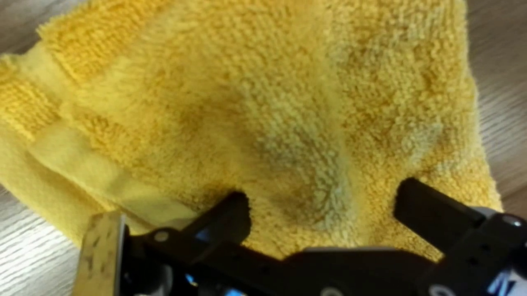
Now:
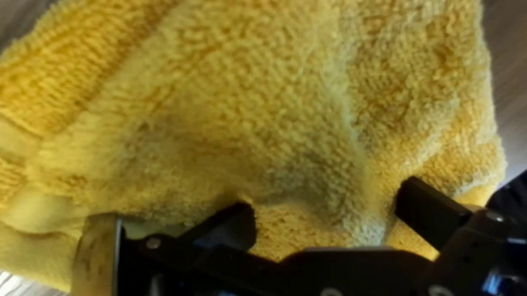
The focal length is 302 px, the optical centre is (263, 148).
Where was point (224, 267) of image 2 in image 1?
on the gripper
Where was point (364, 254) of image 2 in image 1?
on the gripper
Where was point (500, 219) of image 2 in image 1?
on the gripper
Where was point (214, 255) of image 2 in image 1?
on the gripper
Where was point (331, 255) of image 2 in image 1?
on the gripper
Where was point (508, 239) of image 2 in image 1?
on the gripper
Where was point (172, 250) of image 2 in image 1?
on the gripper
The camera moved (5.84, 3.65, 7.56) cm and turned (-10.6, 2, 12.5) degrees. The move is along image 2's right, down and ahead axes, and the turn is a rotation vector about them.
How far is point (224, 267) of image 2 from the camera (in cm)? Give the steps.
Match in image 1: it moves with the camera, so can't triangulate
Depth by eye ≈ 8.1 cm
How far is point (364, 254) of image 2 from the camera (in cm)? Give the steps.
Match in image 1: it moves with the camera, so can't triangulate
Depth by eye ≈ 9.0 cm
